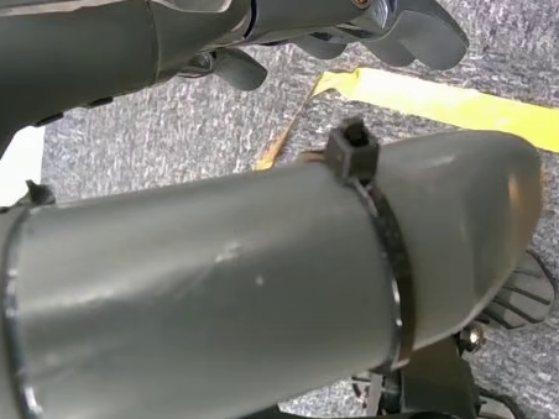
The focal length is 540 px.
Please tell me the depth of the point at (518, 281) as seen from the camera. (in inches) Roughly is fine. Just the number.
22
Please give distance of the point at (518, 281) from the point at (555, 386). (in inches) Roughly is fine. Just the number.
5
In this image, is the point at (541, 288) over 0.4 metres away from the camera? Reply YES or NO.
YES.
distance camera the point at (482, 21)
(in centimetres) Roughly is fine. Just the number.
56
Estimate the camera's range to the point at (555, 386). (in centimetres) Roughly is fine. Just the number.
56
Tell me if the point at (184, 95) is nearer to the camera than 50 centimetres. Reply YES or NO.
NO.
